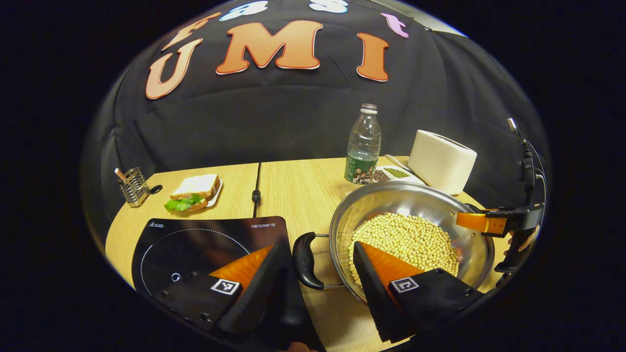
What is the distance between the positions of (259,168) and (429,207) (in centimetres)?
44.0

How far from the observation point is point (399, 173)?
1.314ft

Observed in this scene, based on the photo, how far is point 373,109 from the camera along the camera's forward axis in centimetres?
20.5

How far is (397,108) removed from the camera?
527 millimetres

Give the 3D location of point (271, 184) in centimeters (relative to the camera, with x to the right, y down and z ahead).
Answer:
(-10.2, 1.7, 36.2)

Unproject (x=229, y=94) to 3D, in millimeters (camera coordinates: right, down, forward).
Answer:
(-272, -308, 378)

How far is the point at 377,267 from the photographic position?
0.287 ft

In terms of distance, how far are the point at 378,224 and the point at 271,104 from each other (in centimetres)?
47.5

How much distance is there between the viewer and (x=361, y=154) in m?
0.237

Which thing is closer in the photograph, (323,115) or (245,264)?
(245,264)

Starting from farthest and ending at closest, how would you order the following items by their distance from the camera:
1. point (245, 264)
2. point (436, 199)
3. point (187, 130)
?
point (187, 130) > point (436, 199) > point (245, 264)

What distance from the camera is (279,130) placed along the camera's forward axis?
491 millimetres

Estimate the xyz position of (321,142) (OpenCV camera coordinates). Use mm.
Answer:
(25, -148, 552)

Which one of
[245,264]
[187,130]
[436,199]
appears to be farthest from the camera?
[187,130]

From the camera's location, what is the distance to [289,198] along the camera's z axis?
0.311 meters

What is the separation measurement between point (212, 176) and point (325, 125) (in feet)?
1.331

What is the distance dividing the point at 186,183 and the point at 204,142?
0.218m

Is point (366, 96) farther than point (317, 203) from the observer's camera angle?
Yes

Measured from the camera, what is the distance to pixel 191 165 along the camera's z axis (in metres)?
0.475

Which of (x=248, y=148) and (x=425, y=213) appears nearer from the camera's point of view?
(x=425, y=213)

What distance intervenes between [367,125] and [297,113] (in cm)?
33.6

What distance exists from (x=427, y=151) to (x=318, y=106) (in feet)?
1.278

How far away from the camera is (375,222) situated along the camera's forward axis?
0.226m
